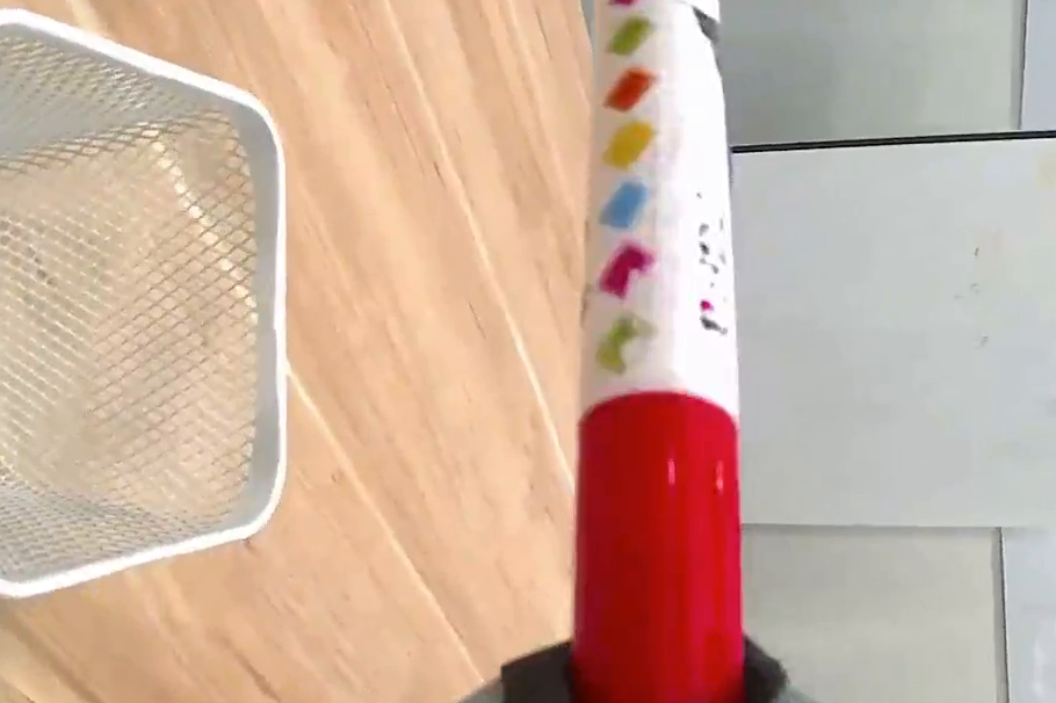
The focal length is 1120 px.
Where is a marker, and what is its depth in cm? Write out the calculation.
Location: (662, 311)
Edges: (583, 315), (735, 315)
Span in pixels = 735 - 583 = 152 px
True span: about 1.6 cm
Distance = focal length * true span / span in pixels = 1120 * 1.6 / 152 = 11.8 cm
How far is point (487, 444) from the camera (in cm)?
67.7
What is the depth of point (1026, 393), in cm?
256.2
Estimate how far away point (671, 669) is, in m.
0.098
